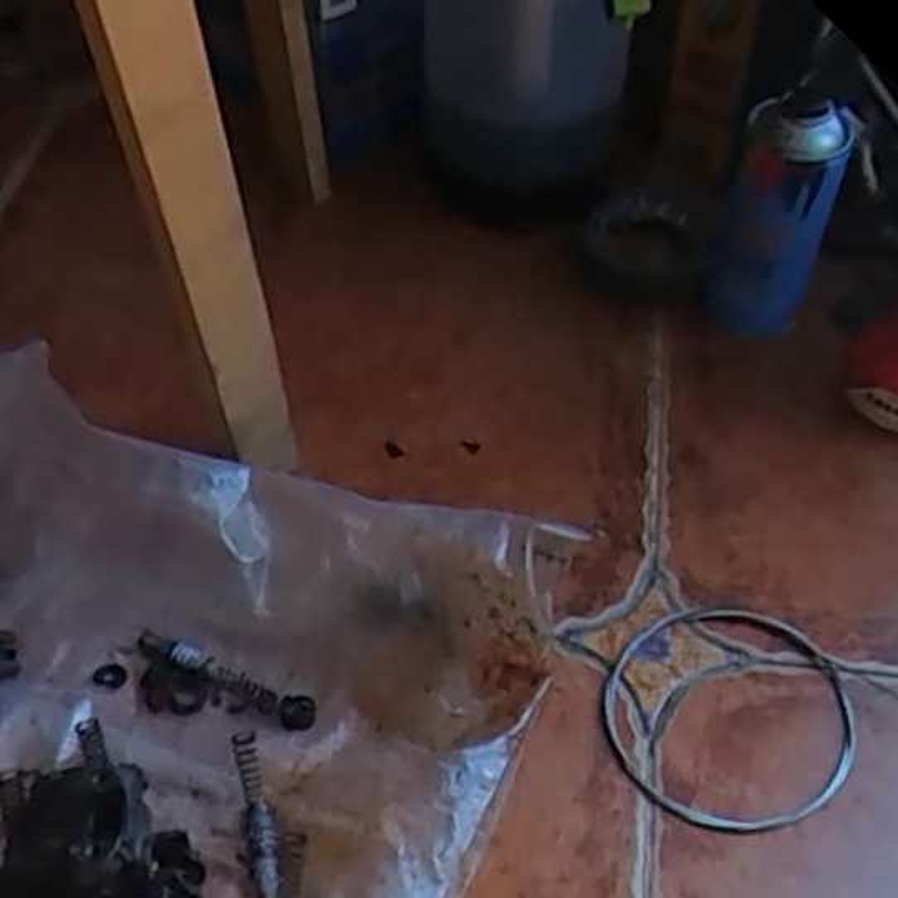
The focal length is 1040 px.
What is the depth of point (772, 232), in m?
0.65
